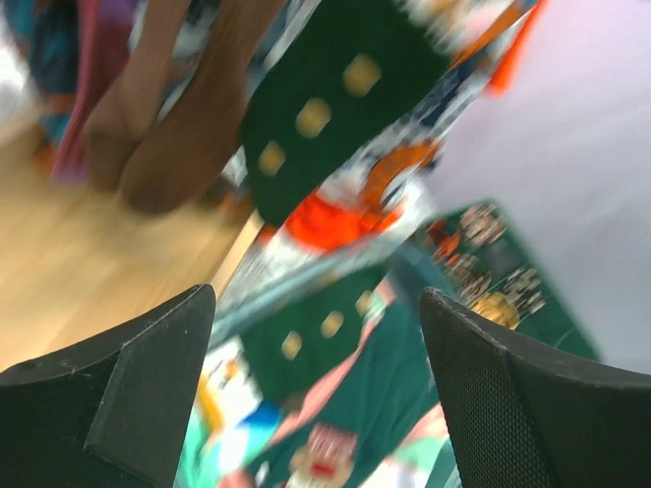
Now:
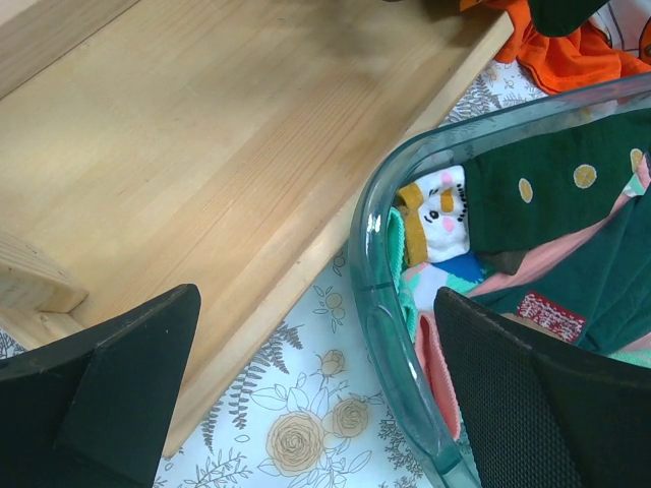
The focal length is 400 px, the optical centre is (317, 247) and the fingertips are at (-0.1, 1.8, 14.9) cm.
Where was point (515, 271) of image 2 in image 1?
[301, 411]
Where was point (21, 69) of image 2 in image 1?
out of view
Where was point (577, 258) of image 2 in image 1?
[343, 387]
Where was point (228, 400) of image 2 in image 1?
out of view
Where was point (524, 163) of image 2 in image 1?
[288, 321]
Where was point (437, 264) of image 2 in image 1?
[235, 424]
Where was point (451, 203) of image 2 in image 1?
[235, 368]
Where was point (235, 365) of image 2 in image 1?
out of view
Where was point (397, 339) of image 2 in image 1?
out of view
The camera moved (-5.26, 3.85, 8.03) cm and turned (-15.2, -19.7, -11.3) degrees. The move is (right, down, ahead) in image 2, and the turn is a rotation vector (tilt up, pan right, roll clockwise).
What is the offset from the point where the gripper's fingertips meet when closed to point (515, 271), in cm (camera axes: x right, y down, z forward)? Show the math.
Same point in image 1: (301, 411)
Lens distortion: small
With the camera's turn undone = (301, 411) rotated by (15.2, 19.7, 11.3) degrees = (417, 307)
Parallax in x = 417 - 515 = -98 px
Pixels from centre = 417 - 317 = 100 px
Depth = (focal length · move right - pixels from centre · move ahead) / parallax = (400 · (-5.26) - 100 · 8.03) / (-98) = (-2104 - 803) / (-98) = -2907 / (-98) = 29.7 cm
Right of the camera = (x - centre x) · depth / focal length = (515 - 317) · 29.7 / 400 = 14.7 cm
Down from the camera = (y - centre y) · depth / focal length = (271 - 247) · 29.7 / 400 = 1.8 cm
From the fingertips = (right, down, depth) - fingertips = (14.7, 1.8, 29.7) - (-0.1, 1.8, 14.9) = (14.8, 0.0, 14.8) cm
If I closed now, would that point be between the fingertips? no
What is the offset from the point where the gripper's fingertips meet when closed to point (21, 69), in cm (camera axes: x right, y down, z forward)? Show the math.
Same point in image 1: out of view, so can't triangulate
Depth ≈ 24.2 cm
Right of the camera ≈ -18.2 cm
Down from the camera ≈ -10.9 cm
From the fingertips = (right, down, depth) - fingertips = (-18.2, -10.9, 24.2) - (-0.1, 1.8, 14.9) = (-18.1, -12.7, 9.3) cm
If I closed now, would that point be between the fingertips? no
